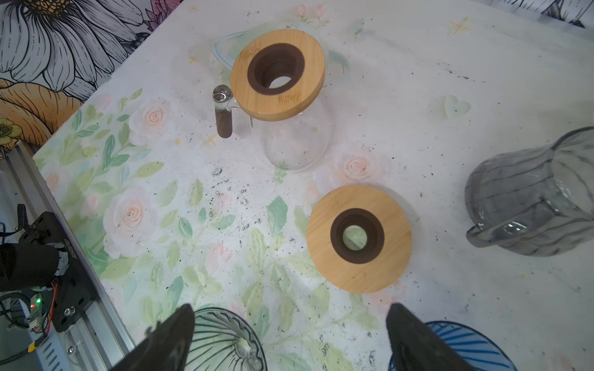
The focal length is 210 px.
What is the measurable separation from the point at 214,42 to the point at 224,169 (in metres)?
0.268

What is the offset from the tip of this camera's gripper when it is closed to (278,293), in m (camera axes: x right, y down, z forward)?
(-0.016, 0.069, 0.178)

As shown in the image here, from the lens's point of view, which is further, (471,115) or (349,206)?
(471,115)

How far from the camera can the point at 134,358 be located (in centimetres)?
6.4

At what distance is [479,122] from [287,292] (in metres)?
0.331

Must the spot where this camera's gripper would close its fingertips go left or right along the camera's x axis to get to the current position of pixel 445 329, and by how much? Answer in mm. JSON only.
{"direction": "right", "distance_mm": 127}

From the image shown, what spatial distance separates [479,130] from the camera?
27.6 centimetres

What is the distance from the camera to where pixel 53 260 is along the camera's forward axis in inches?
12.69

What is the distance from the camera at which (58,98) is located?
18.14 inches

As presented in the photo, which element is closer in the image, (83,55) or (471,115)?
(471,115)

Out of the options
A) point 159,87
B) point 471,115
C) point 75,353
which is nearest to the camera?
point 471,115

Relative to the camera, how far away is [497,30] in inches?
12.09

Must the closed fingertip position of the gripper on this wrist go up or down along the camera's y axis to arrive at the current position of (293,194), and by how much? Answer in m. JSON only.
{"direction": "up", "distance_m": 0.052}

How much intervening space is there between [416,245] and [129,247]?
42.3 cm

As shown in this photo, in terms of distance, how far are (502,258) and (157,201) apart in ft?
1.568

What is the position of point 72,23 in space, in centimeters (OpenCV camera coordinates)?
(-43.6, -32.4, 41.7)

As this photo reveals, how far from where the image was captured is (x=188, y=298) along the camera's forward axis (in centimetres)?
29.4

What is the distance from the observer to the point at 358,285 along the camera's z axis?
233 millimetres

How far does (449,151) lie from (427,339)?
0.929 feet

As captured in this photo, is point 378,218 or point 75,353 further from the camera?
point 75,353

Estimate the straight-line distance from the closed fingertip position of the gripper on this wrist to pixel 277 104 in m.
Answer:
0.171

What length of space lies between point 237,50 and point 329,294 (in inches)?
16.99

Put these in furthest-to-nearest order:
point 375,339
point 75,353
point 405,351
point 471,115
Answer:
point 75,353
point 471,115
point 375,339
point 405,351

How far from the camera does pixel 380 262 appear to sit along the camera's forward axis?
0.234m

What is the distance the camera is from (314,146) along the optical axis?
316mm

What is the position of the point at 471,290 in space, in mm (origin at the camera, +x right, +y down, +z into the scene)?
(203, 99, 233)

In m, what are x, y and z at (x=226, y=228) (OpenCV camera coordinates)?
(-0.096, 0.045, 0.310)
